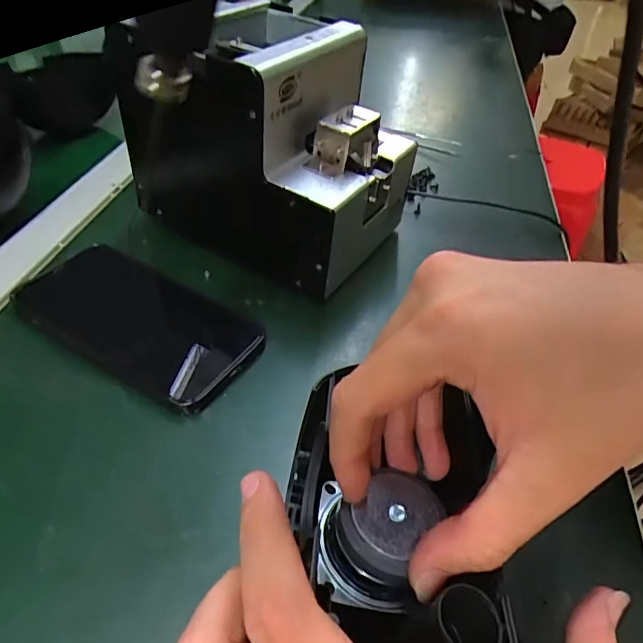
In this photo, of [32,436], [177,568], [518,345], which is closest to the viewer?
[518,345]

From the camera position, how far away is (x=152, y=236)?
398 millimetres

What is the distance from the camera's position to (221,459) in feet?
0.865

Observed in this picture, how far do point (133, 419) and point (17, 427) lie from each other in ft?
0.201

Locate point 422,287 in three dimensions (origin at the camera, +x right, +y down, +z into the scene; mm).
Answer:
(34, -12, 167)

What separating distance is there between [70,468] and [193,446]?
0.201 ft

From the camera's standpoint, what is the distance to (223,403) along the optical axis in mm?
288

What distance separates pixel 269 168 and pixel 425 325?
0.199m

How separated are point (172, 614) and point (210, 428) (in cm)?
9.2

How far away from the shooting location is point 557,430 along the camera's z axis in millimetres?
151

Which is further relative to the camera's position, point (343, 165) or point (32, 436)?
point (343, 165)

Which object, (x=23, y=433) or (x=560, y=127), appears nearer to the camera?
(x=23, y=433)

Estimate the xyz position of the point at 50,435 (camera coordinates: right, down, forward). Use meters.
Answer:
(-0.146, 0.062, 0.268)

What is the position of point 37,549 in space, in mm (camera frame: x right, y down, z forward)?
(-128, 102, 223)

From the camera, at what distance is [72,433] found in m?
0.268

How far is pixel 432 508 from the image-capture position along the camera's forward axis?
0.197 metres

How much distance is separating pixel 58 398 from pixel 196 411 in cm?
7.9

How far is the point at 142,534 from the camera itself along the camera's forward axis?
0.233 m

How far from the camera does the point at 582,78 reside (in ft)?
6.319

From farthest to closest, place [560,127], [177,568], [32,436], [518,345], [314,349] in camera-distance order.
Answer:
[560,127] → [314,349] → [32,436] → [177,568] → [518,345]

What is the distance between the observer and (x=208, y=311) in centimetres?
33.4

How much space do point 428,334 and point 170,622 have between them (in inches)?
6.55

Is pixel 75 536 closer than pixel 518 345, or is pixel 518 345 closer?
pixel 518 345
